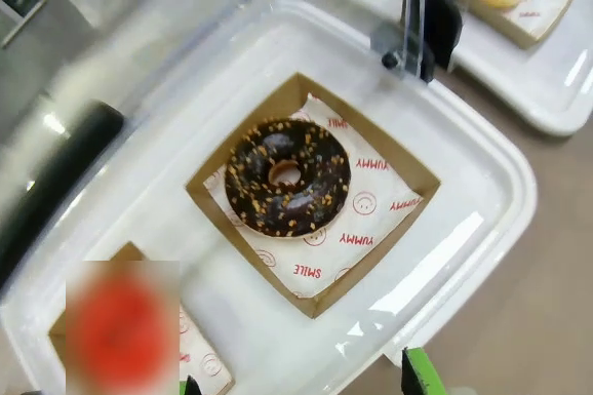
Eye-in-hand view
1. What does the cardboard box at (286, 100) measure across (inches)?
5.8 inches
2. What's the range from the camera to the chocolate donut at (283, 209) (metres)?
0.252 metres
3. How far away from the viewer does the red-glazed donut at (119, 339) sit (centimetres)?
27.9 centimetres
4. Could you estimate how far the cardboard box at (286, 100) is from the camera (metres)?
0.279 metres
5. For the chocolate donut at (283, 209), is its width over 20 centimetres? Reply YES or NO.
NO
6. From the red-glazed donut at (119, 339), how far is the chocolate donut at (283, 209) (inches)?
6.5 inches
